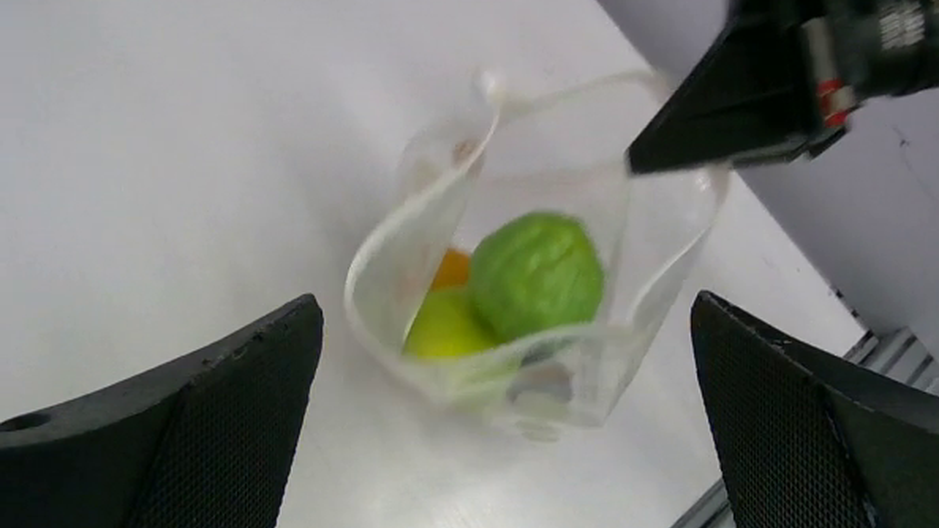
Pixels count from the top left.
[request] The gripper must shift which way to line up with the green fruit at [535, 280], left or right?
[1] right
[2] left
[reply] 1
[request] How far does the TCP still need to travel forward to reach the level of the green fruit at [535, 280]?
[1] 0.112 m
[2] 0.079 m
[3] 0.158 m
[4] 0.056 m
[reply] 1
